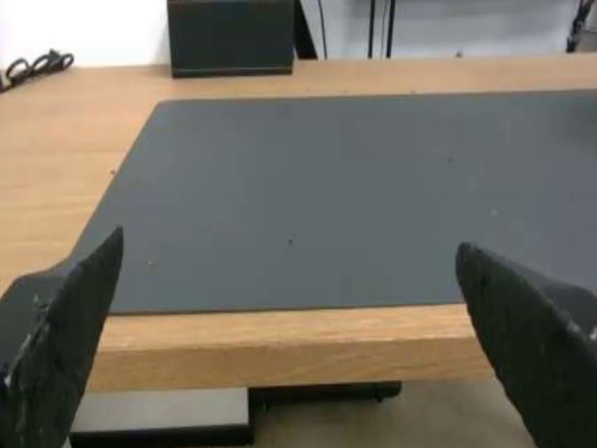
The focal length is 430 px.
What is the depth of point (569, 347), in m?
0.085
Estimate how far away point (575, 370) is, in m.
0.084
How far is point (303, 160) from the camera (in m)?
0.424
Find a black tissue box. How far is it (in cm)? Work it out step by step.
Pixel: (226, 33)
Edge pixels: (169, 34), (294, 32)
Span in pixels = √((294 - 169)² + (34 - 32)²) = 125 px
True span ≈ 19.9 cm
Depth = focal length × true span / span in pixels = 430 × 19.9 / 125 = 68.5 cm
